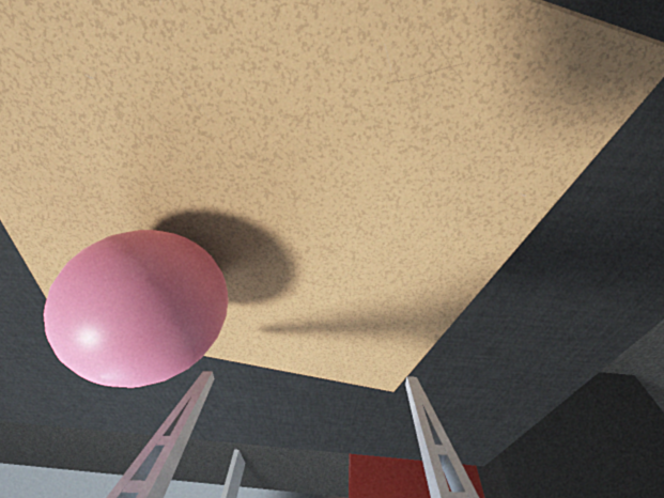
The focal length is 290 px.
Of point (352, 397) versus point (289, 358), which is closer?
point (289, 358)

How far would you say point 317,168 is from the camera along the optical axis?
87 millimetres

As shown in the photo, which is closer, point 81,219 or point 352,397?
point 81,219

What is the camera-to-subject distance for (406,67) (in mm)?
69

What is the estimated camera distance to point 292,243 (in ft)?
0.345

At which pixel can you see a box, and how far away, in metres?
(305, 149), 0.083 metres

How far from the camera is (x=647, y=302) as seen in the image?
0.194 metres

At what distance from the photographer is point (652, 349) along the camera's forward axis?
4.436 ft

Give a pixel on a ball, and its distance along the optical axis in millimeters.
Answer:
(136, 308), 72 millimeters

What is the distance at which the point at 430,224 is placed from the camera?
97 mm

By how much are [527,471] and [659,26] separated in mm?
1559

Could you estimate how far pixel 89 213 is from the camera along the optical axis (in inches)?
4.04

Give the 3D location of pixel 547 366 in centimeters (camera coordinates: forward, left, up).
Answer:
(24.8, -18.5, -10.0)

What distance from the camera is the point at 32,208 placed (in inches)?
4.06

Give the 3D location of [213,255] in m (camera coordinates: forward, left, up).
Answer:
(0.112, 0.046, -0.003)

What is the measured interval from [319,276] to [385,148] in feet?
0.182

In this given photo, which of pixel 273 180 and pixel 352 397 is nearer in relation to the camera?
pixel 273 180

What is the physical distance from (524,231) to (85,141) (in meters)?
0.141
